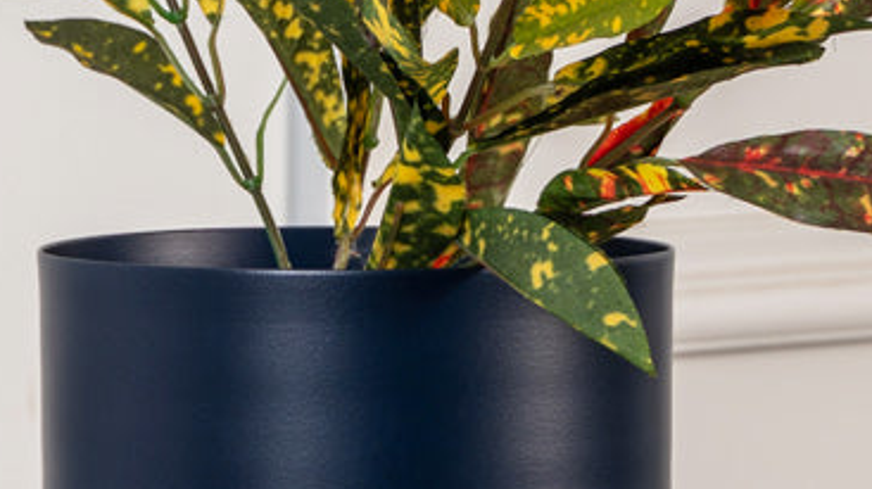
- i need the depth for the plant stem seen at (x=172, y=1)
(1) 14 centimetres
(2) 119 centimetres
(3) 28 centimetres
(4) 58 centimetres
- (2) 119 centimetres
- From the image, estimate how long the planter rim really is.
(1) 4 centimetres
(2) 9 centimetres
(3) 17 centimetres
- (3) 17 centimetres
- If I'm looking through this camera, how far away is the planter rim?
(1) 90 centimetres
(2) 129 centimetres
(3) 185 centimetres
(4) 265 centimetres
- (2) 129 centimetres
